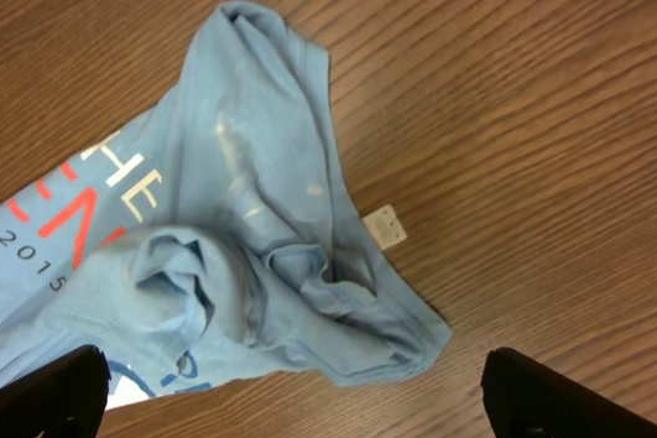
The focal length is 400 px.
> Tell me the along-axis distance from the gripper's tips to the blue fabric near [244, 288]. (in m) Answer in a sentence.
Projected onto the approach axis, the distance from the fingertips to the blue fabric comes to 0.132 meters.
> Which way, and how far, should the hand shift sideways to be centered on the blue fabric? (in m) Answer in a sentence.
In the left-right direction, the blue fabric is displaced from the claw by 0.031 meters left.
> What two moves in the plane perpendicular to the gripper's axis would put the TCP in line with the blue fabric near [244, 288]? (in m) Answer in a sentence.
The in-plane displacement from the gripper axis to the blue fabric near [244, 288] amounts to 0.031 meters left and 0.067 meters down.
